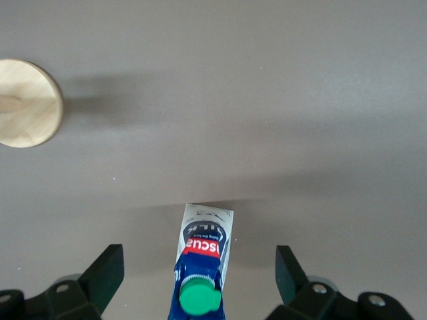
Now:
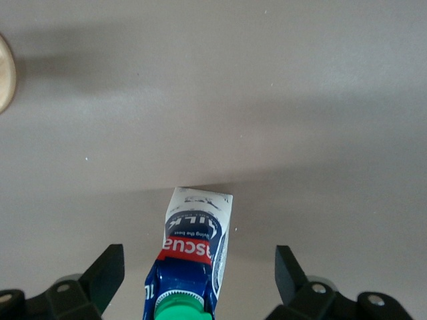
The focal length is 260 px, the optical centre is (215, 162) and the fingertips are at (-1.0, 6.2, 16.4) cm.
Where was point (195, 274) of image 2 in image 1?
[209, 264]
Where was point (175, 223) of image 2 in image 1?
[192, 229]
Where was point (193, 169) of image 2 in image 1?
[202, 188]
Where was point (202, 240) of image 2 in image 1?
[213, 240]
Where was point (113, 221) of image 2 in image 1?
[133, 231]
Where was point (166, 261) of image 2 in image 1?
[188, 255]
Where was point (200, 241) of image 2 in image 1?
[212, 241]
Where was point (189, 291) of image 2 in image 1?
[205, 275]
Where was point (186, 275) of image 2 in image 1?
[203, 265]
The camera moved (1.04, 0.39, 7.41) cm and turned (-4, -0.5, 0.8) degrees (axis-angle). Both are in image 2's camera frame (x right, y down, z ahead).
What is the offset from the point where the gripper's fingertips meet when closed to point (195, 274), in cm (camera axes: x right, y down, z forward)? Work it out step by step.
Same point in image 1: (209, 264)
Lens distortion: small
With the camera's turn undone = (209, 264) rotated by (4, 0.5, -0.8) degrees = (213, 244)
Shift in y = 244 − 274 = -30 px
Pixels from centre = 244 − 162 = 82 px
Depth = (focal length × move down − pixels from centre × move ahead) ÷ shift = (260 × 0.39 − 82 × 7.41) ÷ (-30) = (101.4 − 607.62) ÷ (-30) = -506.22 ÷ (-30) = 16.9 cm
Right of the camera = (x − centre x) × depth ÷ focal length = (195 − 215) × 16.9 ÷ 260 = -1.3 cm
Down from the camera = (y − centre y) × depth ÷ focal length = (274 − 162) × 16.9 ÷ 260 = 7.3 cm
From the fingertips = (right, down, depth) − fingertips = (-1.3, 7.3, 16.9) − (-1.0, 6.2, 16.4) = (-0.3, 1.1, 0.5) cm
If I closed now, would that point be between the fingertips? maybe
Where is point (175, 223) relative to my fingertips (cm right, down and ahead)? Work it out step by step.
Same point in image 1: (192, 229)
Lens distortion: small
With the camera's turn undone = (192, 229) rotated by (4, 0.5, -0.8) degrees = (195, 210)
Shift in x = 195 − 175 = 20 px
Pixels from centre = 195 − 215 = -20 px
Depth = (focal length × move right − pixels from centre × move ahead) ÷ shift = (260 × 1.04 − (-20) × 7.41) ÷ 20 = (270.4 − (-148.2)) ÷ 20 = 418.6 ÷ 20 = 20.9 cm
Right of the camera = (x − centre x) × depth ÷ focal length = (175 − 215) × 20.9 ÷ 260 = -3.2 cm
Down from the camera = (y − centre y) × depth ÷ focal length = (223 − 162) × 20.9 ÷ 260 = 4.9 cm
From the fingertips = (right, down, depth) − fingertips = (-3.2, 4.9, 20.9) − (-1.0, 6.2, 16.4) = (-2.2, -1.3, 4.5) cm
If I closed now, would that point be between the fingertips? no
